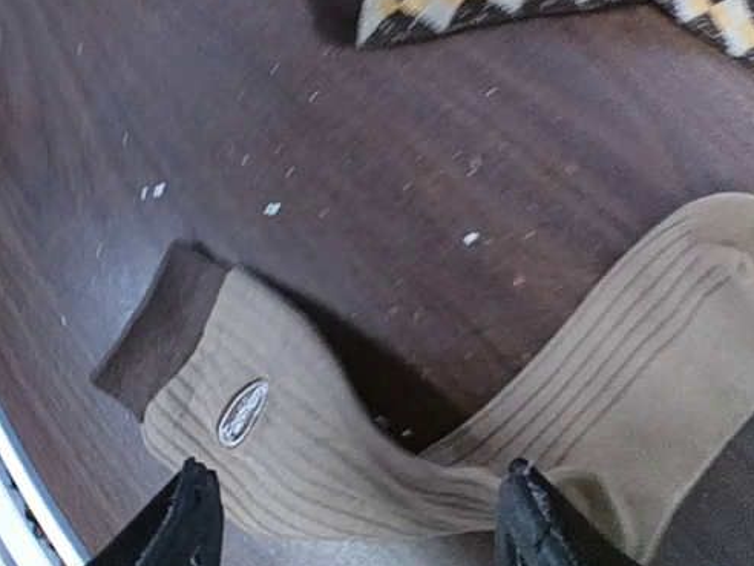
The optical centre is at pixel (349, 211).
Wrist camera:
### Give the tan ribbed sock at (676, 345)'s location relative to the fingertip point as (x, y, z) in centimetres; axes follow the camera with x right, y down, z forward.
(11.3, -0.8, 6.1)

### In centimetres, what are the coordinates of the brown cuff in a camera-aligned frame (x right, y down, z forward) whose origin is the gripper's fingertip point?
(-7.3, -0.8, 9.5)

